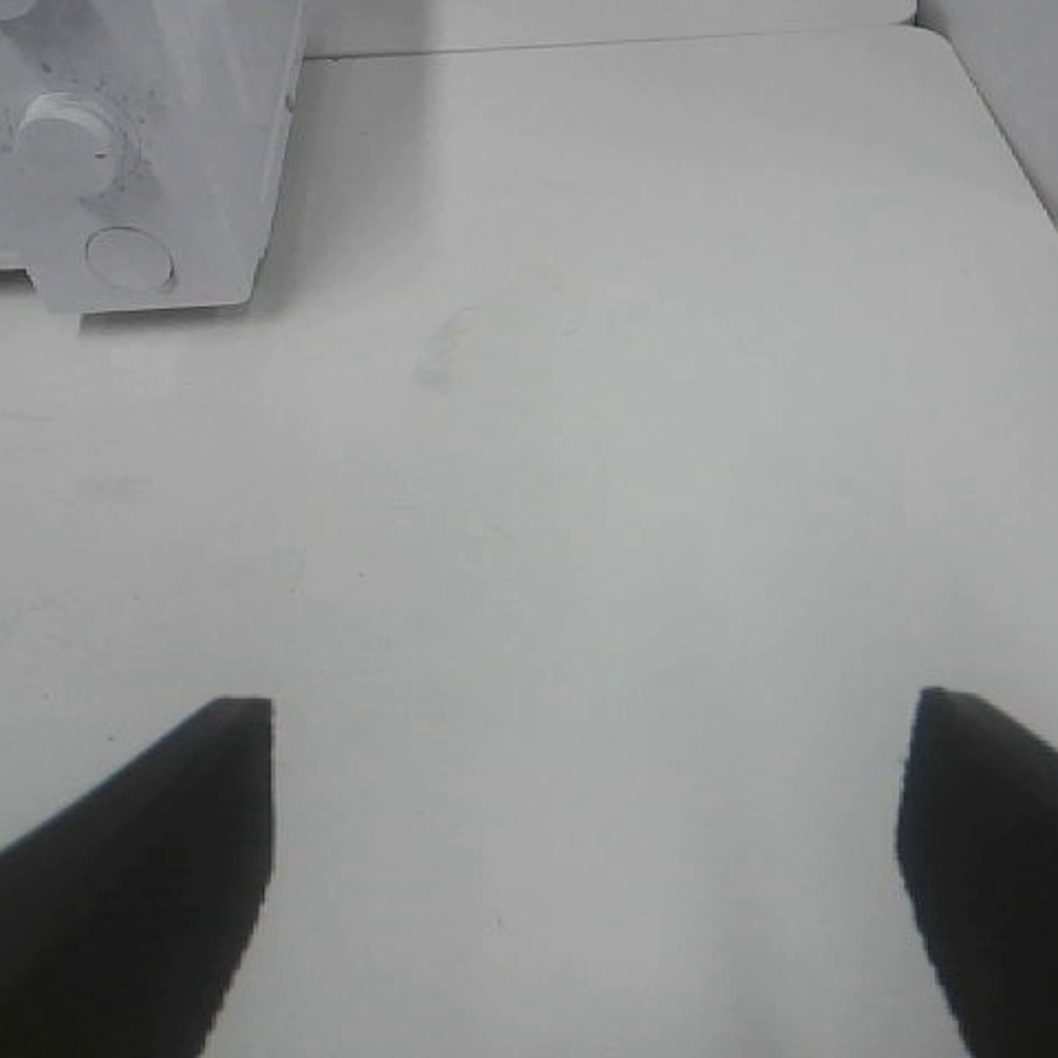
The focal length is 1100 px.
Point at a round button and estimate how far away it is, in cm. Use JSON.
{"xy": [126, 258], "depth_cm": 48.5}
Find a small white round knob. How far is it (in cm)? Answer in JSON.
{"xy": [71, 148], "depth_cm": 42.5}
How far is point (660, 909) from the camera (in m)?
0.346
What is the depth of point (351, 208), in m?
0.583
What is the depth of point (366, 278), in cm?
54.5
